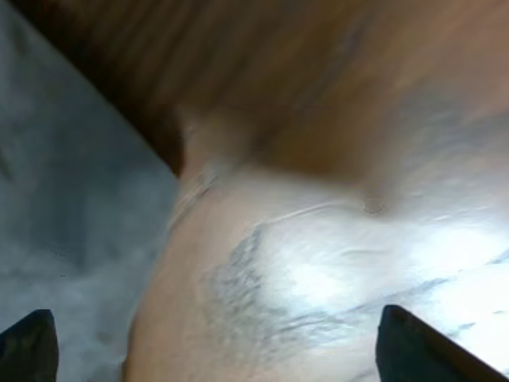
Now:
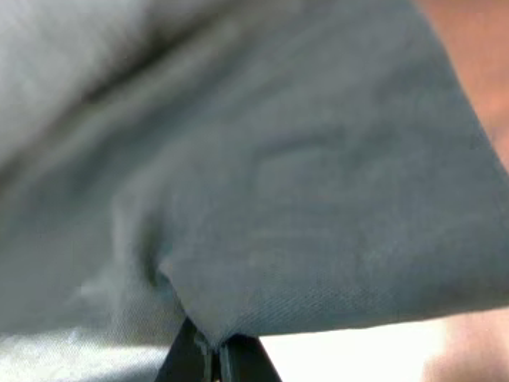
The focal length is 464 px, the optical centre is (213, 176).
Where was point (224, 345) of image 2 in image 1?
on the gripper
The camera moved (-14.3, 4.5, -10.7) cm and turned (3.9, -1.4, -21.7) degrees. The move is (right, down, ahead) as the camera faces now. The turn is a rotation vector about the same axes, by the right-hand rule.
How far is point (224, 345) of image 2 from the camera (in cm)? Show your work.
Match in image 1: it moves with the camera, so can't triangulate
Estimated depth ≈ 7.6 cm
